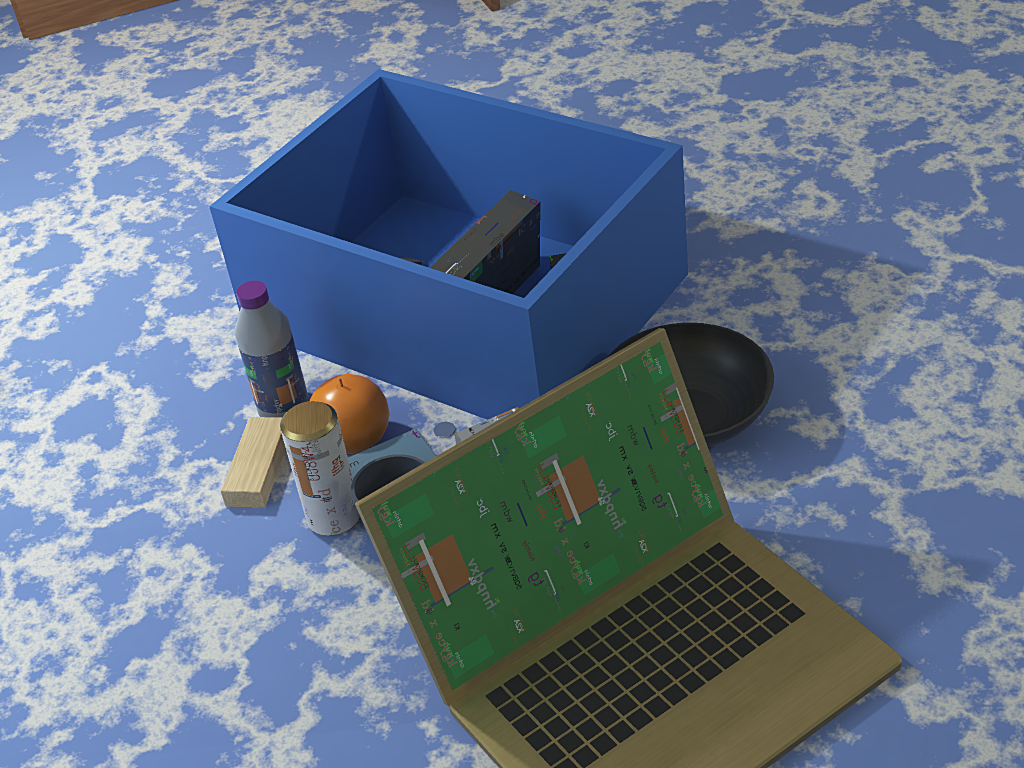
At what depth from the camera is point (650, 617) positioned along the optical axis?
1.371 metres

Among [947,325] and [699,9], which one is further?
[699,9]

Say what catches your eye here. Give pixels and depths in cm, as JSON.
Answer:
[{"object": "laptop", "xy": [611, 588], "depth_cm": 139.2}, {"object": "coin", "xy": [444, 429], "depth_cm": 159.8}]

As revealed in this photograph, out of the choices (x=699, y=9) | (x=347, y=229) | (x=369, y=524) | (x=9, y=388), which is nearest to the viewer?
(x=369, y=524)

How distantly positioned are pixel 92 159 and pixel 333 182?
44.8 cm

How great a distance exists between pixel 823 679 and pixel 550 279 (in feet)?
1.479

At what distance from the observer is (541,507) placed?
1.347 m

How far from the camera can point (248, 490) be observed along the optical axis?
1.532 m

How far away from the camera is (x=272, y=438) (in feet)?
5.201

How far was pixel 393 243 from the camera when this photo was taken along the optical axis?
184.8cm

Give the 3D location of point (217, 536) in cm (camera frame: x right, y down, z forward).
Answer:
(-28.6, 14.8, 152.2)

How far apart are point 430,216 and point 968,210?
0.624 m

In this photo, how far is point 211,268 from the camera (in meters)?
1.855

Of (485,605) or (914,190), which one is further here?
(914,190)

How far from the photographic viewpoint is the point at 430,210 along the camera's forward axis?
6.201 ft

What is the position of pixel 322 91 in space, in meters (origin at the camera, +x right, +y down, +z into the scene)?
(-0.258, -0.398, 2.135)

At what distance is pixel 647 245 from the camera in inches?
64.43

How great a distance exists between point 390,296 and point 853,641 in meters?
0.564
